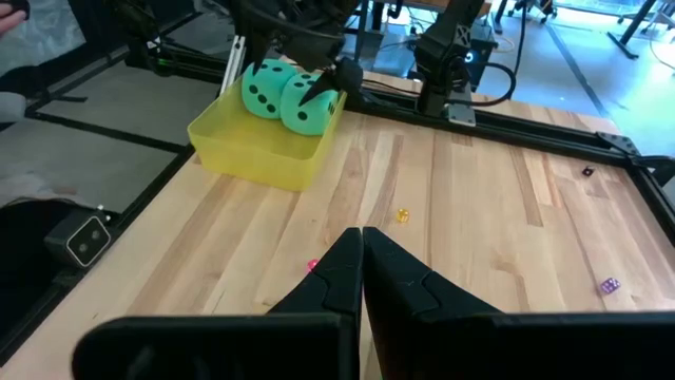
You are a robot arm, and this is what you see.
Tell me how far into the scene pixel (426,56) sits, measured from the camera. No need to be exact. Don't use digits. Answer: fifty-six centimetres
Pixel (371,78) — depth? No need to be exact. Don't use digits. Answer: seventy-seven centimetres
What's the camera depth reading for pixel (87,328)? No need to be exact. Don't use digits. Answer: thirty-three centimetres
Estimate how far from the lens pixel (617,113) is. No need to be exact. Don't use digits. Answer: two hundred fifty-one centimetres
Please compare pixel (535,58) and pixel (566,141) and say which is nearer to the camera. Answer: pixel (566,141)
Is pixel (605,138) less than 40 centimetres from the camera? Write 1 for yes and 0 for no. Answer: 0
